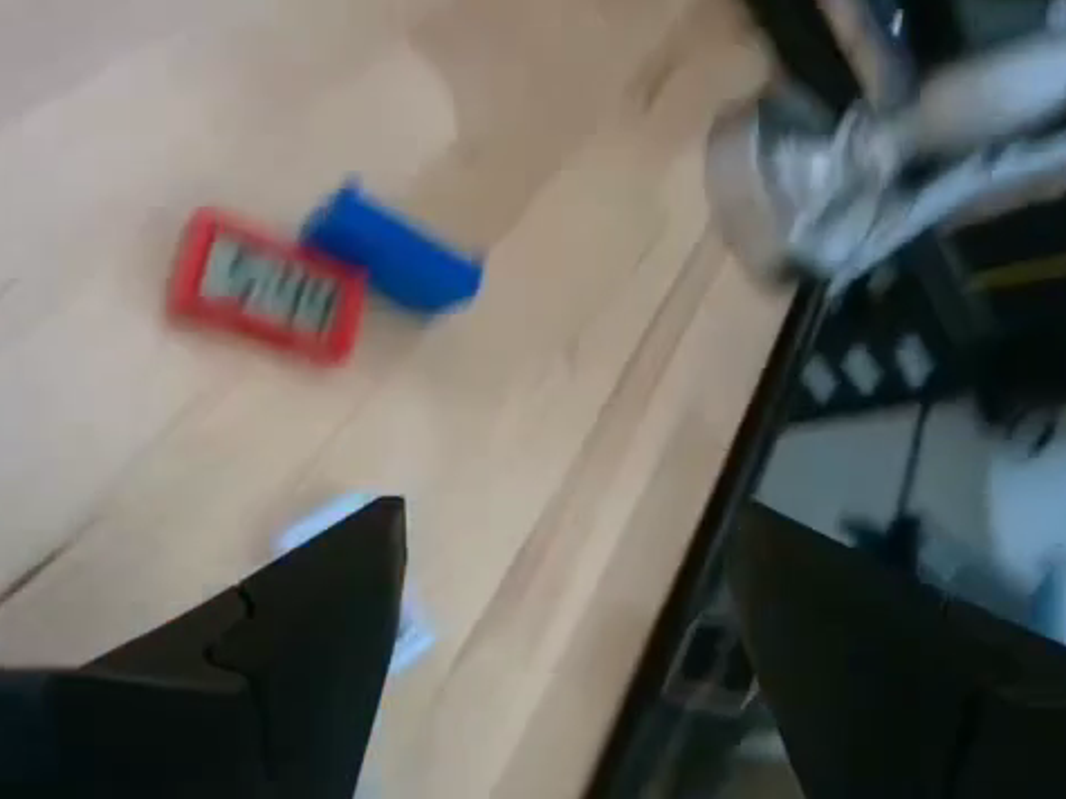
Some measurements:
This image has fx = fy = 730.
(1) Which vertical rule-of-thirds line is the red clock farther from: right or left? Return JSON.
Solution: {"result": "right"}
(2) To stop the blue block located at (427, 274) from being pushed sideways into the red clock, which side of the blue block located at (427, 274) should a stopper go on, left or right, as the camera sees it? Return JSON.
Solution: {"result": "left"}
